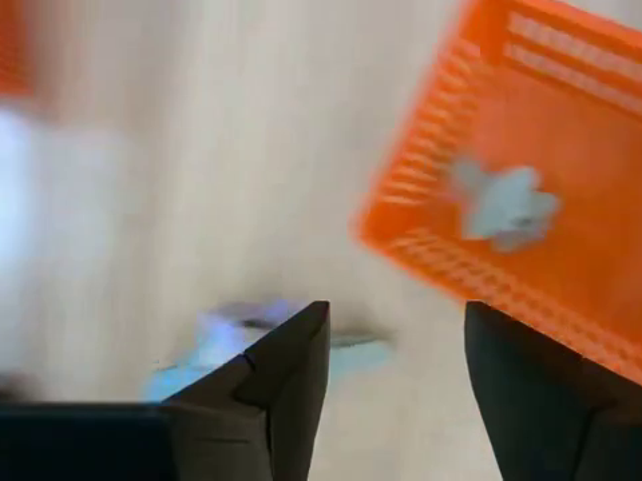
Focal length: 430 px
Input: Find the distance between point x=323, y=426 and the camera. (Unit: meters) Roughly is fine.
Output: 0.27 meters.
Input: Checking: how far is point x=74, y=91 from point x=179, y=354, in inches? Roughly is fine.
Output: 8 inches.
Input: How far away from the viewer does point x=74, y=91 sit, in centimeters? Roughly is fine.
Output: 31 centimeters.
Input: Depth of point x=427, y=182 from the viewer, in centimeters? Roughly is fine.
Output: 21 centimeters.
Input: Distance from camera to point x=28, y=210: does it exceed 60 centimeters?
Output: No.
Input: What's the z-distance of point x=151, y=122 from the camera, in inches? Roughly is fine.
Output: 11 inches.
